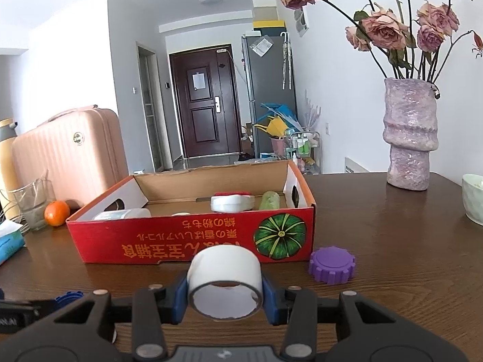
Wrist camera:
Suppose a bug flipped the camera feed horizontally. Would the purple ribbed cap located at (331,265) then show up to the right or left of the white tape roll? left
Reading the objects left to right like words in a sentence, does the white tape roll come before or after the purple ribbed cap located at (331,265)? before
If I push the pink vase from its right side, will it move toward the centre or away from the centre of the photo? toward the centre
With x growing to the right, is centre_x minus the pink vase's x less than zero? yes
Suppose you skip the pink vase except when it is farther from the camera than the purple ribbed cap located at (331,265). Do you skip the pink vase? no
